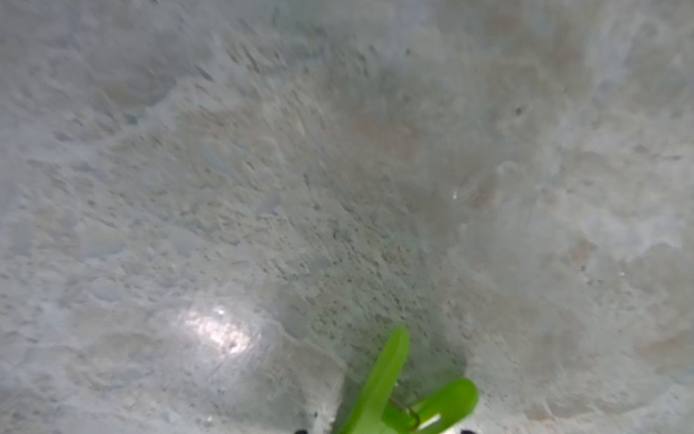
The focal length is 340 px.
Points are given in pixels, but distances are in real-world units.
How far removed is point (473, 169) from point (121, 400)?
0.111m

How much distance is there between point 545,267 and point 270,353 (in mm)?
79

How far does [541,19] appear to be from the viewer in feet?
0.262

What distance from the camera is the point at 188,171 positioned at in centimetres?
8.7

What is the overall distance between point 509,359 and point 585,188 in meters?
0.050

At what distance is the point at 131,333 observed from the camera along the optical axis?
9.4 centimetres

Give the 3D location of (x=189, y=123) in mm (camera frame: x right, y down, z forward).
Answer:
(-36, -20, 85)

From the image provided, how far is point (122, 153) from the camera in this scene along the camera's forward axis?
0.086 metres

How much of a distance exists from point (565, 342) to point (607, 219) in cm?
3.5

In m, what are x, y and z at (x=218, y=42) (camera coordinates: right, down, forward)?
(-0.028, -0.035, 0.082)

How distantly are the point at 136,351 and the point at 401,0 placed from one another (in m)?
0.105

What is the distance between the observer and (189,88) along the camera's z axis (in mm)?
84

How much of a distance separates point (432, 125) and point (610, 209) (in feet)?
0.177

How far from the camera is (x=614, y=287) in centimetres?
9.0

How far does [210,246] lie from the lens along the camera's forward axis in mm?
90

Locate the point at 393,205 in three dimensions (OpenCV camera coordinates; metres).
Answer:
(0.012, -0.002, 0.087)

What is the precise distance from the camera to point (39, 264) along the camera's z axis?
9.1 cm

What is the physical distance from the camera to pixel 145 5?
8.2 centimetres
